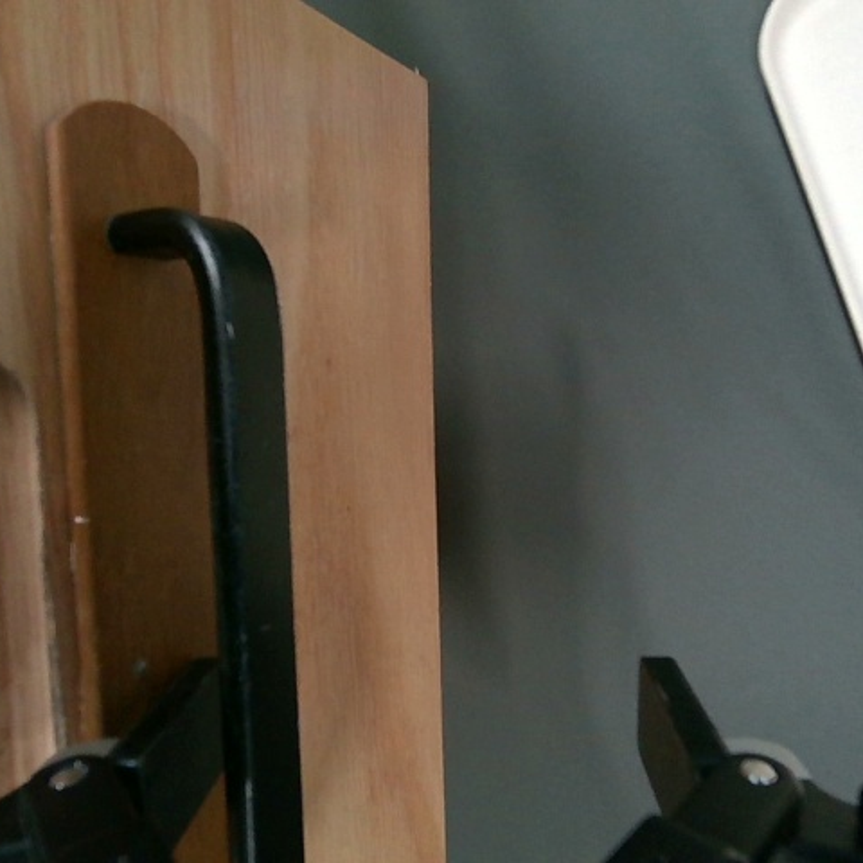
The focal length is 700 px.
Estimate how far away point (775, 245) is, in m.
0.311
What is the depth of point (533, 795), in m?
0.402
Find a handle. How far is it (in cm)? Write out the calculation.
Pixel: (229, 261)
Edge pixels: (182, 211), (301, 810)
Size in the image = √((301 - 182)² + (810 - 211)²) = 611 px
Physical size ≈ 11.2 cm
Distance = focal length × physical size / size in the image = 700 × 11.2 / 611 = 12.8 cm
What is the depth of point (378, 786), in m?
0.201
